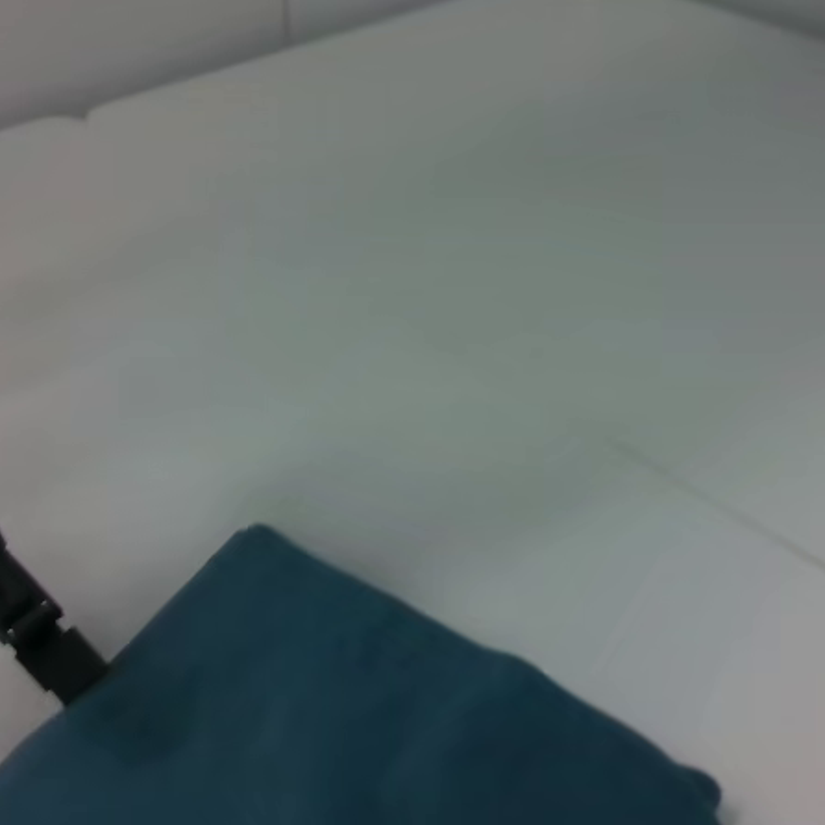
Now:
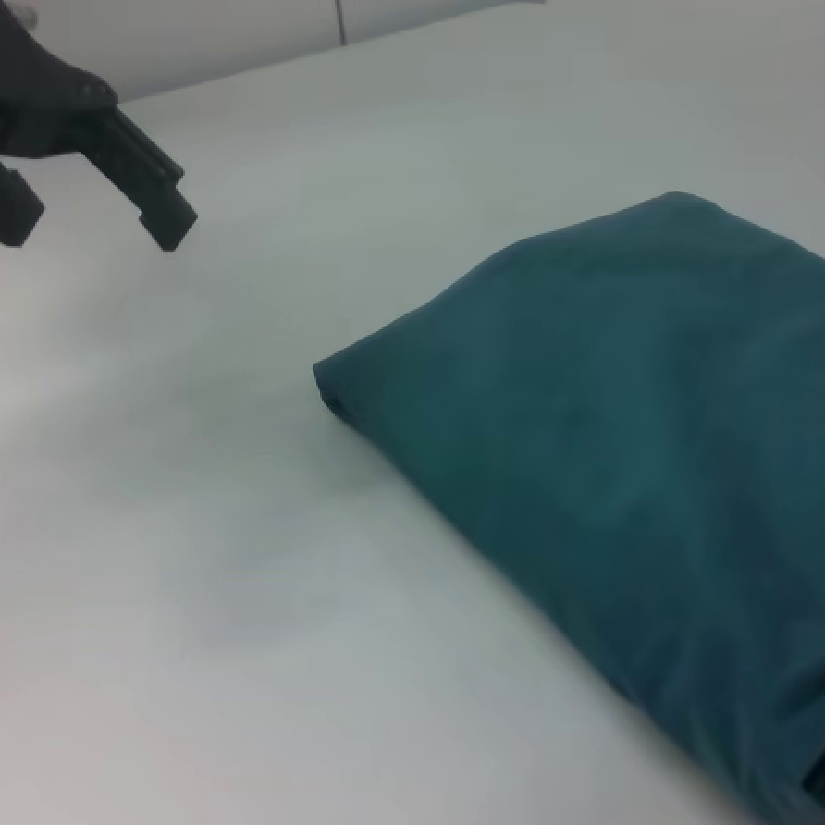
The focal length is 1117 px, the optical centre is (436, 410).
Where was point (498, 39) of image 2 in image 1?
[39, 170]
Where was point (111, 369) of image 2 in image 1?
out of view
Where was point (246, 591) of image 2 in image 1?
out of view
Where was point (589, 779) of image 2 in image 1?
out of view
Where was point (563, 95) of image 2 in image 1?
[106, 238]
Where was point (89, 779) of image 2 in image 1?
out of view
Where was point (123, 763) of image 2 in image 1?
out of view
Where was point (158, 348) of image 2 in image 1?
out of view
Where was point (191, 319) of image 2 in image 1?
out of view
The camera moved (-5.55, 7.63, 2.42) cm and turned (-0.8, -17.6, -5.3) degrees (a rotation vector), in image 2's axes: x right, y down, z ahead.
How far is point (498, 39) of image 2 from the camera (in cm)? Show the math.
In image 1: (39, 170)
Lens distortion: small
Corrected for the turn = (39, 170) rotated by (0.8, 17.6, 5.3) degrees = (419, 149)
Disparity in y = 149 - 39 = 110 px
Pixels from centre = 149 - 410 = -261 px
Depth = (focal length * move down - pixels from centre * move ahead) / disparity = (1117 * 7.63 - (-261) * 2.42) / 110 = (8522.71 - (-631.62)) / 110 = 9154.33 / 110 = 83.2 cm
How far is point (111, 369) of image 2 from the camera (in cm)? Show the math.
In image 1: out of view, so can't triangulate
Estimated depth ≈ 55.0 cm
